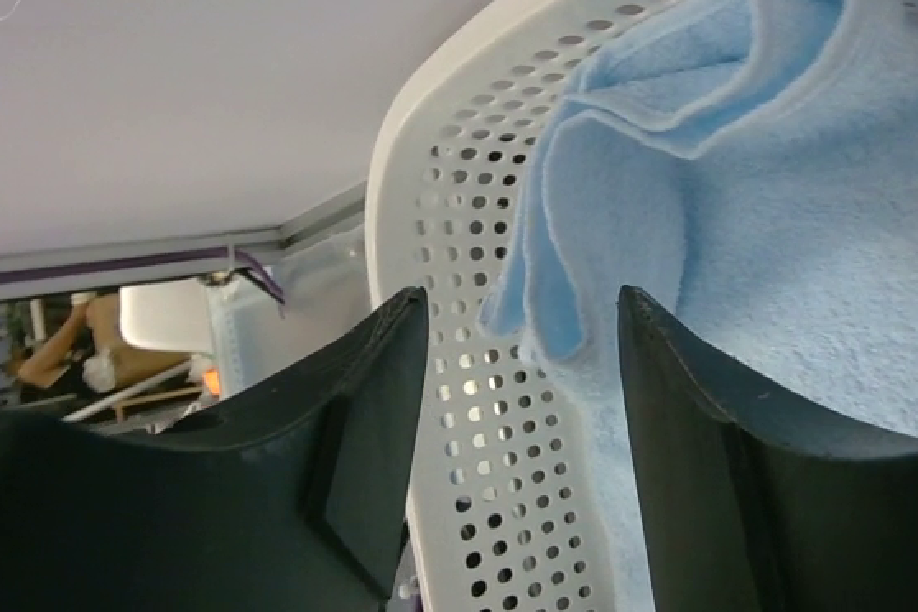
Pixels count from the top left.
- For alignment with the pale blue towel located at (838, 206), what lateral step should the arm take? Use a full sentence.
- To line the gripper up with the pale blue towel located at (838, 206), it needs to move 88 mm to the right.
- left/right distance from the fingertips to the white basket located at (458, 155)
Use a full sentence.
- The horizontal offset in the image from the tool tip to the white basket located at (458, 155) is 26 mm to the left.
- Measured only along the gripper's pointing direction, how far away from the fingertips is the white basket located at (458, 155)? Use a full sentence.
- In the pointing direction, the distance still to close between the jaws and the white basket located at (458, 155) is 106 mm.
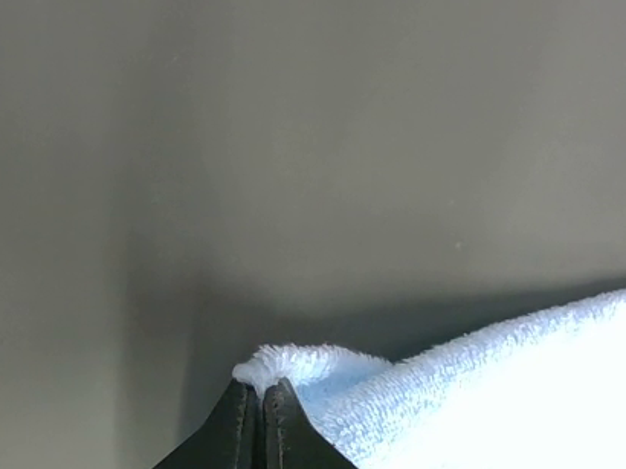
- For alignment with the towel located at (524, 407), what lateral step should the arm take? Use a full sentence.
- To line the gripper up with the towel located at (524, 407), it needs to move 97 mm to the right.
- Measured only along the gripper's pointing direction, how far away from the fingertips is the towel located at (524, 407)? Use a full sentence.
- In the pointing direction, the distance still to close between the jaws and the towel located at (524, 407) is 34 mm.
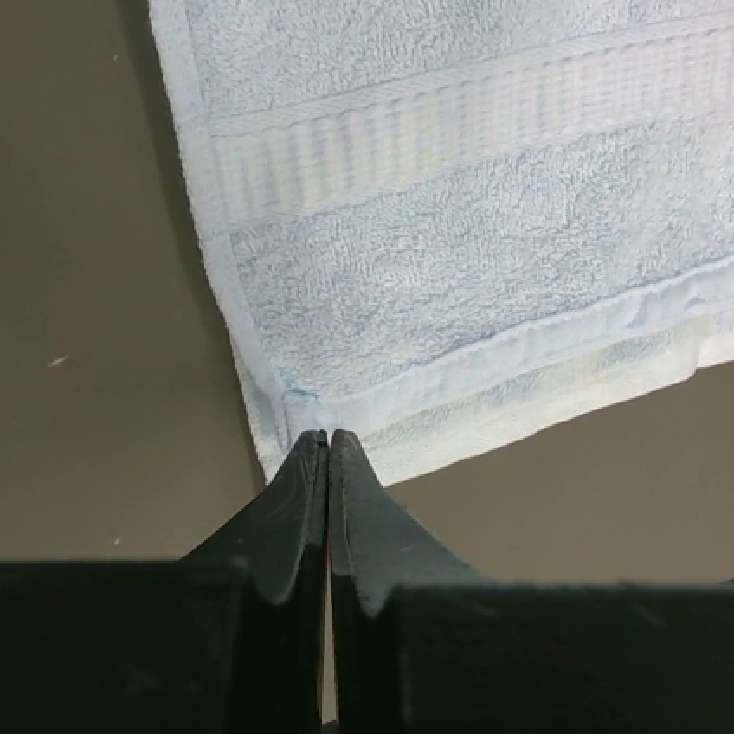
- For alignment with the pale blue towel located at (506, 205), what lateral step should the arm take? Use a full sentence.
- To line the gripper up with the pale blue towel located at (506, 205), it needs to move 46 mm to the right.
- Measured only along the gripper's pointing direction, how far away from the fingertips is the pale blue towel located at (506, 205)? Use a full sentence.
- In the pointing direction, the distance still to close between the jaws and the pale blue towel located at (506, 205) is 63 mm.
